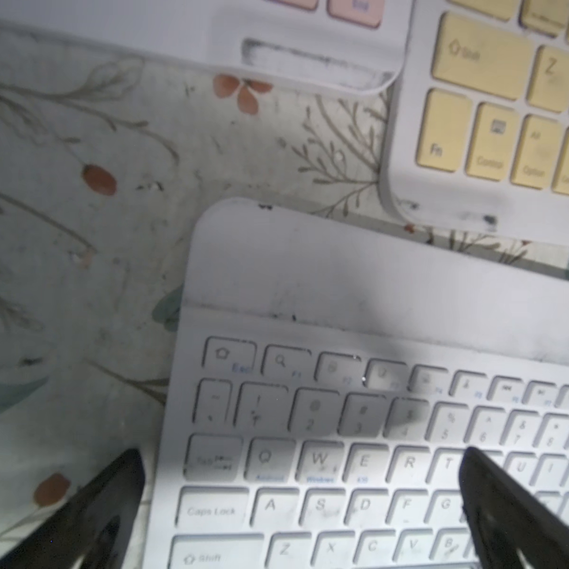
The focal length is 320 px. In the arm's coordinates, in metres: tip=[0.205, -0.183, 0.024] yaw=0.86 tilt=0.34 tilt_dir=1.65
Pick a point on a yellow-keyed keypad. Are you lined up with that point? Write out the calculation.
Yellow-keyed keypad: at (541, 133)
Spot straight below the gripper: (294, 450)
Gap right in the image ≈ 0.077 m
Gap up in the image ≈ 0.090 m
Image right, in the arm's axes = (cos(yaw), sin(yaw)) = (cos(0.86), sin(0.86)) = (0.652, 0.758)
Image up, in the arm's axes = (-sin(yaw), cos(yaw)) = (-0.758, 0.652)
Move = gap right * image right + gap up * image up = 0.077 * (0.652, 0.758) + 0.090 * (-0.758, 0.652) = (-0.018, 0.117) m
New position = tip + move = (0.205, -0.183) + (-0.018, 0.117) = (0.187, -0.066) m
Length of the move = sqrt((-0.018)^2 + 0.117^2) = 0.118 m
Lined up (within 0.02 m)? 0.118 >= 0.02, so no
